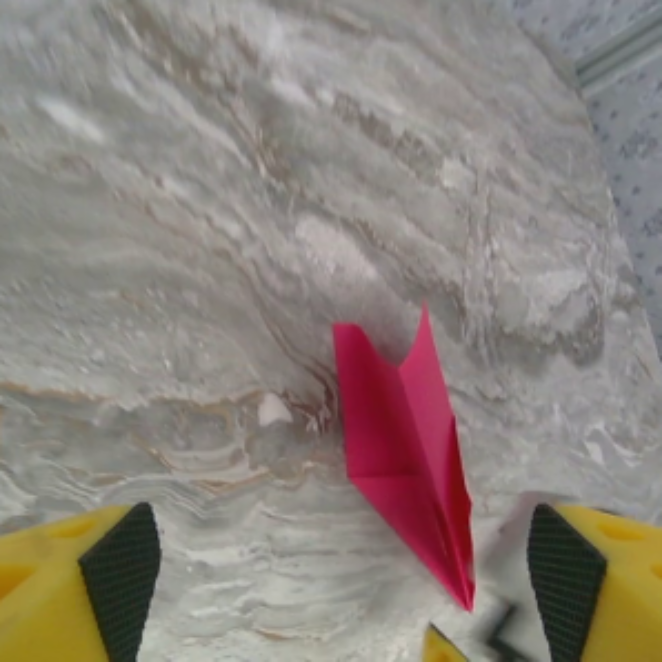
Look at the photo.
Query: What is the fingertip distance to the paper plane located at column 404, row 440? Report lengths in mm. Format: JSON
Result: {"value_mm": 247}
